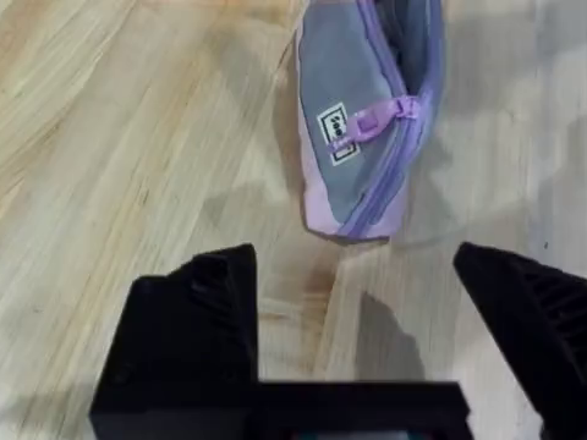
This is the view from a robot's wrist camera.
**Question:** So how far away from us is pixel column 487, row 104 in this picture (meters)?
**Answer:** 0.415 meters.

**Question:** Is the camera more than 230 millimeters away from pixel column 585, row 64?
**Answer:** yep

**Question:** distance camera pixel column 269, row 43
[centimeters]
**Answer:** It's roughly 39.2 centimeters from the lens.

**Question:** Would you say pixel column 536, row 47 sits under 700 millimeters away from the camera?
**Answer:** yep

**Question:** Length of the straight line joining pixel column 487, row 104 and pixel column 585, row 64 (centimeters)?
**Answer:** I get 13.2 centimeters.

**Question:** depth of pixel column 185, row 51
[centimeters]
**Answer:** The depth is 37.0 centimeters.

